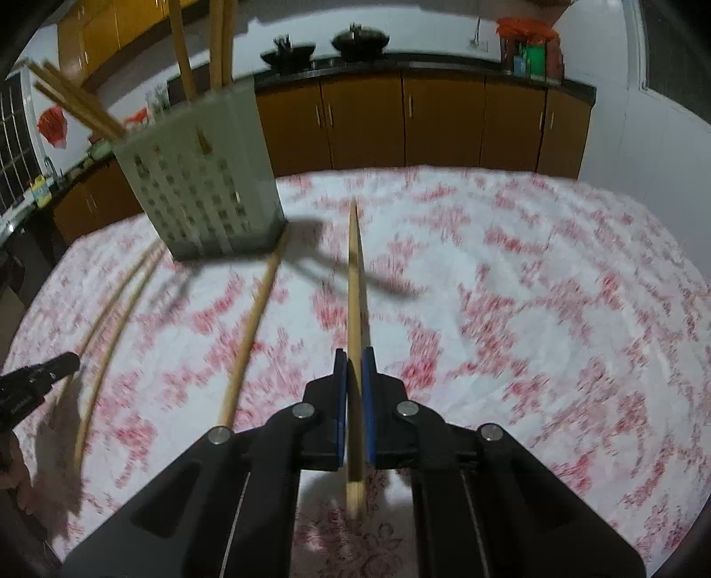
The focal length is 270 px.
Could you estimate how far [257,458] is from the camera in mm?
54

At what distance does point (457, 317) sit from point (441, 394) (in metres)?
0.054

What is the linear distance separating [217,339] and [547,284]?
0.251 meters

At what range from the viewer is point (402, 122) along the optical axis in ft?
3.708

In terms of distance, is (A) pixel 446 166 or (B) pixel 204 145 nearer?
(B) pixel 204 145

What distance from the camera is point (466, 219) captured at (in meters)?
0.243

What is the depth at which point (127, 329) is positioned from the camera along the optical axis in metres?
0.185

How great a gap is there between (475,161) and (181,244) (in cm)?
145.9

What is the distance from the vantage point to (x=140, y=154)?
0.149 metres

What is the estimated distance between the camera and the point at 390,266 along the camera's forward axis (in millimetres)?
206

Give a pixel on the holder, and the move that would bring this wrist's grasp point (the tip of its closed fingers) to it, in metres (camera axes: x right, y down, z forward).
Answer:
[199,177], offset (-0.120, -0.124, 0.045)

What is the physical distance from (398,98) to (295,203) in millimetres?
1132

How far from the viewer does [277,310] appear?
0.186 meters

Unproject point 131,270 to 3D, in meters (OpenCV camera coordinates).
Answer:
(-0.266, -0.023, 0.247)

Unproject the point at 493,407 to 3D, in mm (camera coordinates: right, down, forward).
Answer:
(74, 62, 122)

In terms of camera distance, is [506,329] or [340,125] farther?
[340,125]

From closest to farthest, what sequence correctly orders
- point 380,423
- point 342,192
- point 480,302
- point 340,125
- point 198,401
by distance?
point 380,423
point 198,401
point 480,302
point 342,192
point 340,125

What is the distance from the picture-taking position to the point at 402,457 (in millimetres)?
61
